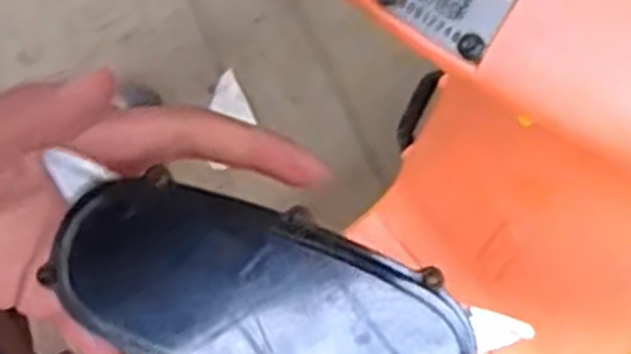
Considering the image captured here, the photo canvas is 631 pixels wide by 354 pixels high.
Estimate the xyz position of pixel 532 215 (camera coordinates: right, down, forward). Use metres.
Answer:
(0.190, 0.034, 0.833)

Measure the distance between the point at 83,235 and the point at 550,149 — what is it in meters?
0.554

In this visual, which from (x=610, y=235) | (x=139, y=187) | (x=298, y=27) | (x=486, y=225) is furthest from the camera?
(x=298, y=27)

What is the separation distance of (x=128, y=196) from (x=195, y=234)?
23mm

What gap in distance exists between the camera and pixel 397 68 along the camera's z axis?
1.291 meters

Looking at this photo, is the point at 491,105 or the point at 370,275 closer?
the point at 370,275

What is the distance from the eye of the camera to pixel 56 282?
271mm

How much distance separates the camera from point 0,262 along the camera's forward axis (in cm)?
31.5

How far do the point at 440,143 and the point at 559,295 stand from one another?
18.6 cm

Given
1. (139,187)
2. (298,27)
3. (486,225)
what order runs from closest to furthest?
1. (139,187)
2. (486,225)
3. (298,27)

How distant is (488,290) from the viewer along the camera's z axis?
3.152 feet

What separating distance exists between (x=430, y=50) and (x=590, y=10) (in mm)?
55

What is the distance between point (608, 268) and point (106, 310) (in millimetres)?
612

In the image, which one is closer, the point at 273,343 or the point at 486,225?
the point at 273,343

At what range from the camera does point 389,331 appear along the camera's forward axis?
0.927ft

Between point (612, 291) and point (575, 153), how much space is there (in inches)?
5.87

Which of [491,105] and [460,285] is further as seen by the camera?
[460,285]

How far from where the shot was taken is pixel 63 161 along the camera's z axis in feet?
0.916

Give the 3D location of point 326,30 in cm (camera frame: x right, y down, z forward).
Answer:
(1.4, -20.5, 130.4)

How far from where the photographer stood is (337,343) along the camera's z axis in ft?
0.923

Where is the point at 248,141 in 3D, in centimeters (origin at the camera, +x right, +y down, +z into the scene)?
(-2.2, -1.1, 29.7)

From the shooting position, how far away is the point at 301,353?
0.281 m

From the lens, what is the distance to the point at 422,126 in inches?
38.02
